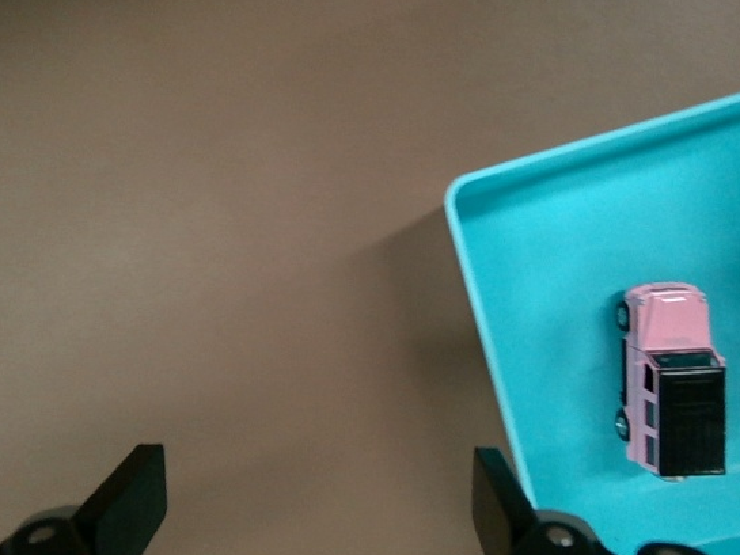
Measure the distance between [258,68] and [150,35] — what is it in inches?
3.32

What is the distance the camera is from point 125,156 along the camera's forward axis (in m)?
0.385

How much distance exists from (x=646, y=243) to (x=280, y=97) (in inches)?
11.17

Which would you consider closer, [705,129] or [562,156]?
[562,156]

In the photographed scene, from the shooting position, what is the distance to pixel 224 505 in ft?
1.340

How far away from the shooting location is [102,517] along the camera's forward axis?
113 millimetres

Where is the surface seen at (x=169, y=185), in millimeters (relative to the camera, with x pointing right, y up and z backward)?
(-150, 69, -386)

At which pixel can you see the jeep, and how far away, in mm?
(671, 375), 338 mm

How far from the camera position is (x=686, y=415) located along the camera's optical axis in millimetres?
338

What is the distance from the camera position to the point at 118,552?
4.76 inches

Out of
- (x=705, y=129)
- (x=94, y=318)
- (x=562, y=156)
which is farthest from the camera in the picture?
(x=94, y=318)

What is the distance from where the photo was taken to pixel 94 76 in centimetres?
38.0

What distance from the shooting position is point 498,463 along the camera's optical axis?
0.139 metres

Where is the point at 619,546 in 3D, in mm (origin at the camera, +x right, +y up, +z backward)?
(189, -203, -401)

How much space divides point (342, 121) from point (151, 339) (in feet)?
0.718

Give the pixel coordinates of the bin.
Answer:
[492, 348]

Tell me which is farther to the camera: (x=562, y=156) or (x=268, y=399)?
(x=268, y=399)

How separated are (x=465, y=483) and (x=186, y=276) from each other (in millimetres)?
262

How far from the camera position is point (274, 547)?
41.0cm
